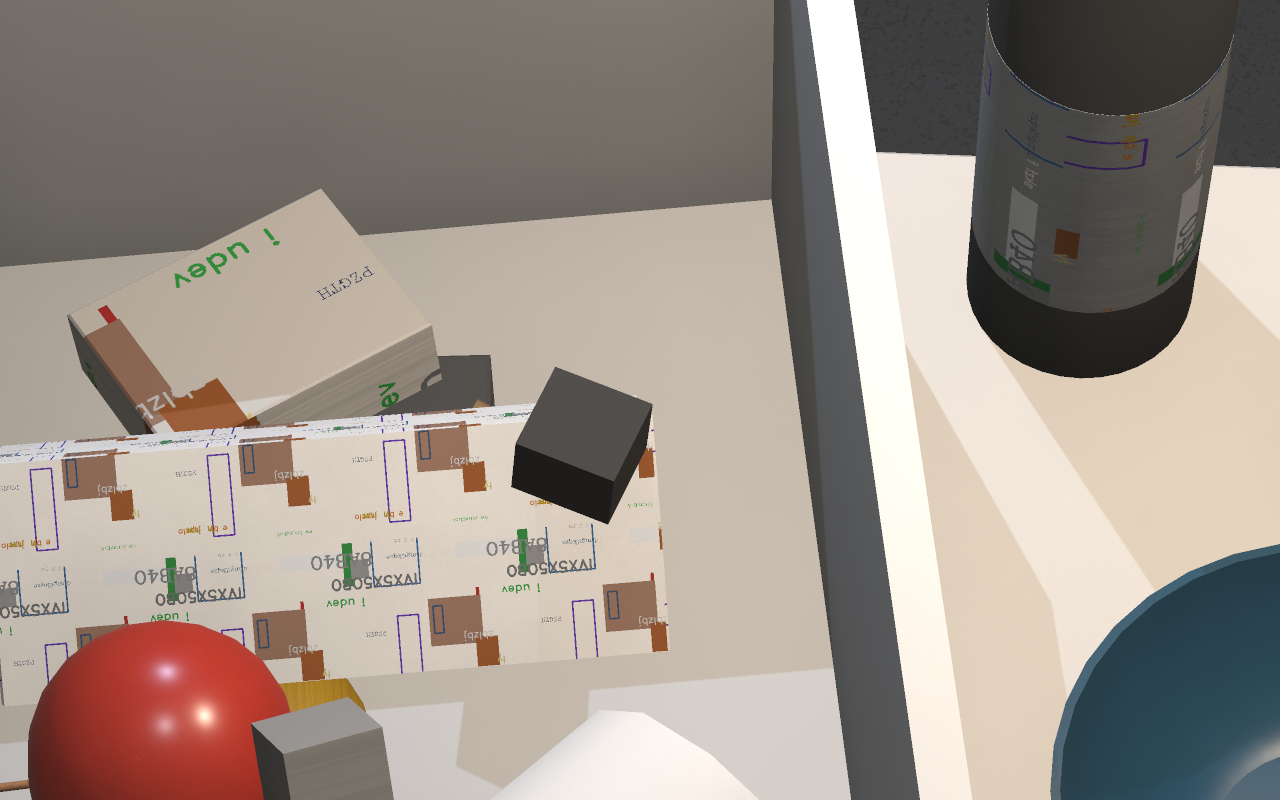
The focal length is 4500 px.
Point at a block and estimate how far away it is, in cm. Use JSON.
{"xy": [581, 445], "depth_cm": 127.9}
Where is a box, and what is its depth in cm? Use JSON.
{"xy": [259, 331], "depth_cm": 141.4}
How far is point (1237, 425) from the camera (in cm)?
148.4
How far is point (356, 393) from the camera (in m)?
1.412
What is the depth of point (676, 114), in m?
1.484
